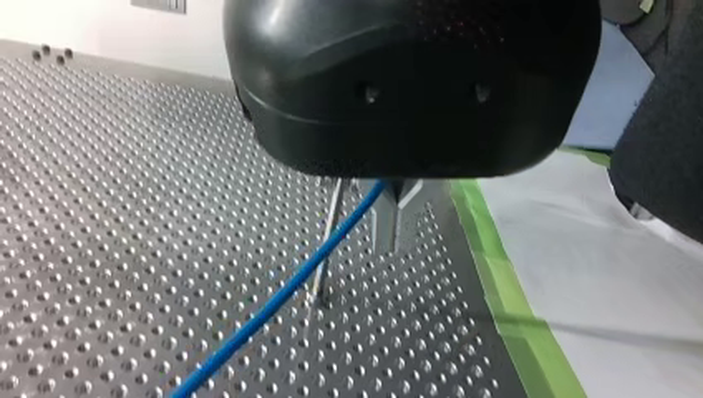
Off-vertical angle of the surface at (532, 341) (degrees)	90
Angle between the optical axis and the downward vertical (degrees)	60
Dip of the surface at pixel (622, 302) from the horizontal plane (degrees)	5
